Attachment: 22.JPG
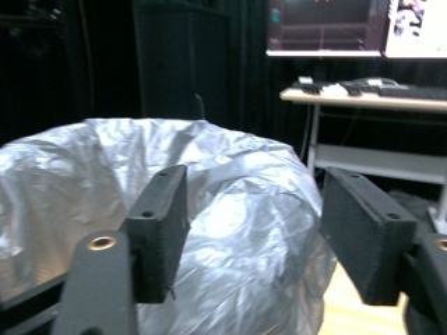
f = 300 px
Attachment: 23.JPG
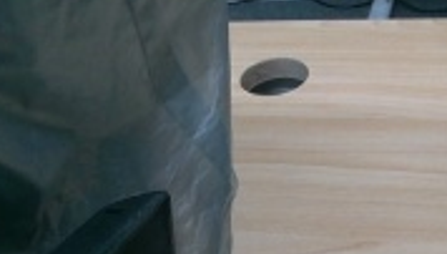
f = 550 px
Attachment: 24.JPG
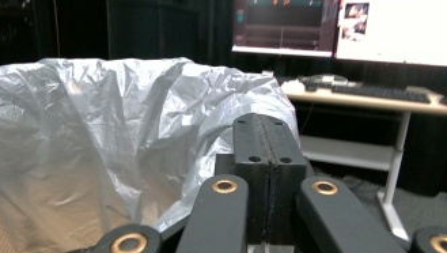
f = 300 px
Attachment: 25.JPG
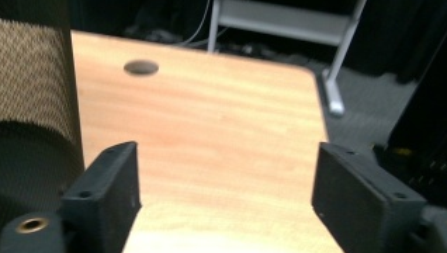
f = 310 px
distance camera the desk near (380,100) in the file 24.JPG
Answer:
134.8 cm
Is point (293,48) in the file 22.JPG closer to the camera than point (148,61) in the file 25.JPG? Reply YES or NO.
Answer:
NO
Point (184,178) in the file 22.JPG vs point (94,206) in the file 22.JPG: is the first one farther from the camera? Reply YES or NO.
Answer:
NO
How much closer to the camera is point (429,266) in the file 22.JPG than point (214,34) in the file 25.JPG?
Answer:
173.8 cm
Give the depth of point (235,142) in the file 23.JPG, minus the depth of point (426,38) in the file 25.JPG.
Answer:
-153.0 cm
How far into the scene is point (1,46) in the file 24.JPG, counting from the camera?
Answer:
127.0 cm
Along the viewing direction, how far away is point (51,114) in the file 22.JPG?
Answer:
142.8 cm
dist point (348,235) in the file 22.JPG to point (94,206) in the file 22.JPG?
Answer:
22.6 cm
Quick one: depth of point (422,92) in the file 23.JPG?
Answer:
34.6 cm
